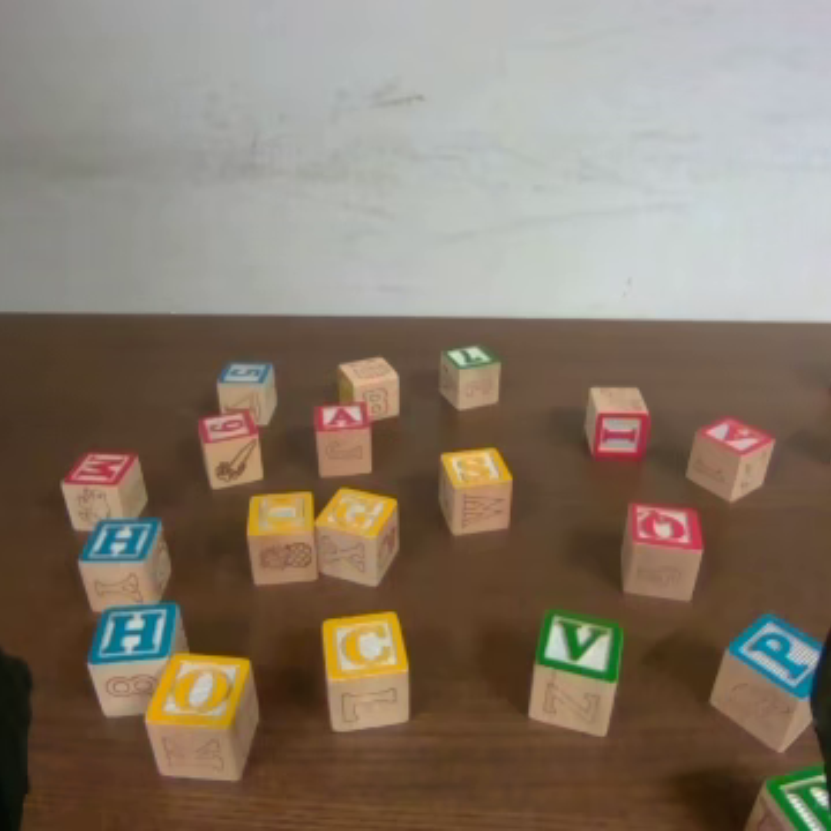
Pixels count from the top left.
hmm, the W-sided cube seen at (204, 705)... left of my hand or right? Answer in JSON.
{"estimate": "left"}
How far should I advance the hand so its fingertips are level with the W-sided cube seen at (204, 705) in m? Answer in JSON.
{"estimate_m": 0.119}
